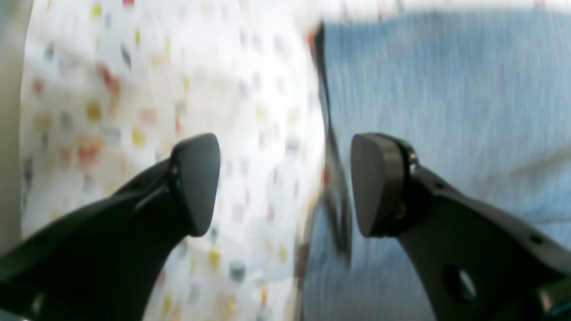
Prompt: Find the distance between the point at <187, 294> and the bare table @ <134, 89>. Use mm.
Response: Around 172 millimetres

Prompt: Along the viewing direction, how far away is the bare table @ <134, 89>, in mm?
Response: Around 188 millimetres

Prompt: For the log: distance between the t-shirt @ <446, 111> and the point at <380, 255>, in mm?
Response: Around 134 millimetres

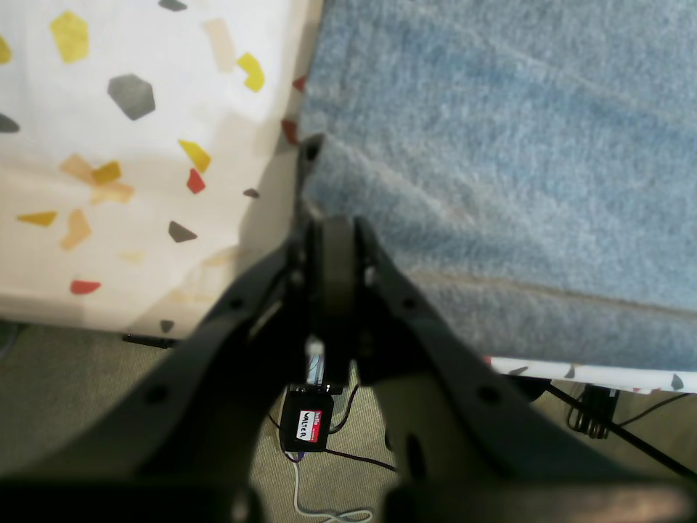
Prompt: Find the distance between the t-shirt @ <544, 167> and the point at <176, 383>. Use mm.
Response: Around 180 millimetres

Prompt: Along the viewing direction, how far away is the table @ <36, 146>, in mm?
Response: Around 122 millimetres

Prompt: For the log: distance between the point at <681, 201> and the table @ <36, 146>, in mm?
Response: Around 288 millimetres

